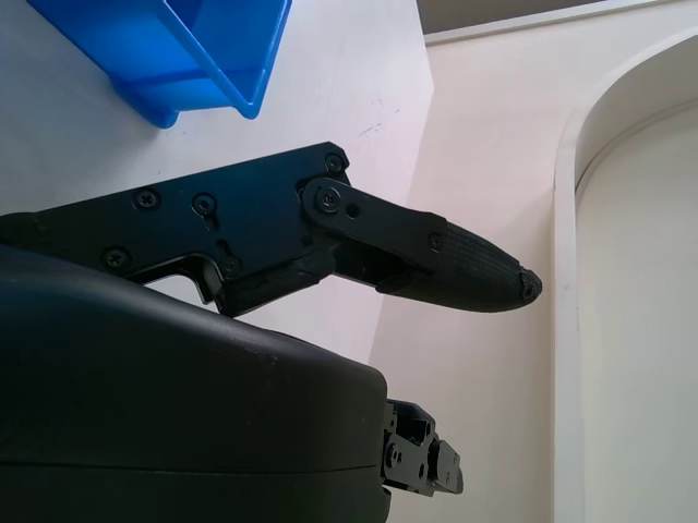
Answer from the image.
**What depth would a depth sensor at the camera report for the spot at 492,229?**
25.2 inches

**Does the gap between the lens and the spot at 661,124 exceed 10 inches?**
Yes

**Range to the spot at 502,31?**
33.3 inches

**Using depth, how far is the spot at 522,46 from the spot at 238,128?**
27.5 inches

